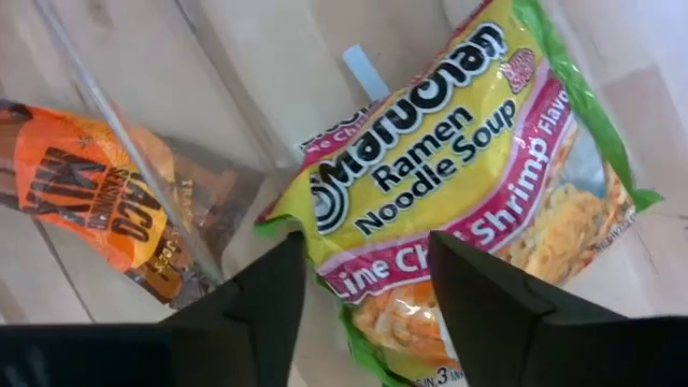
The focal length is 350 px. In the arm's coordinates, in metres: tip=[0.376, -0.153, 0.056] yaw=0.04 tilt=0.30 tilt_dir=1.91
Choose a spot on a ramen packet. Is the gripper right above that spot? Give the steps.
Ramen packet: pixel (452, 204)
Spot straight below the gripper: (375, 244)
Offset right in the picture ≈ 0.026 m
Offset up in the picture ≈ 0.014 m
Picture right, in the arm's axes = (cos(yaw), sin(yaw)) = (cos(0.04), sin(0.04)) = (0.999, 0.040)
Picture up, in the arm's axes = (-sin(yaw), cos(yaw)) = (-0.040, 0.999)
Move = offset right * picture right + offset up * picture up = 0.026 * (0.999, 0.040) + 0.014 * (-0.040, 0.999) = (0.025, 0.015) m
Goal = tip + move = (0.376, -0.153) + (0.025, 0.015) = (0.401, -0.138) m
Distance to move = sqrt(0.025^2 + 0.015^2) = 0.029 m
Lined up (within 0.02 m)? 0.029 >= 0.02, so no
